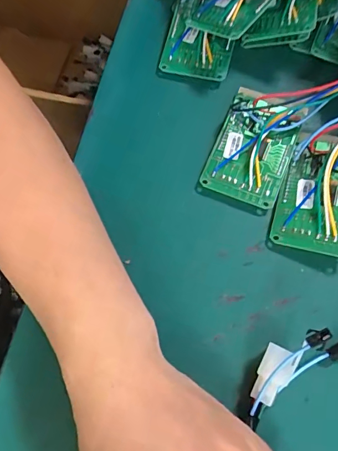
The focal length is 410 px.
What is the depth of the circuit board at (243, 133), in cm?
26.4
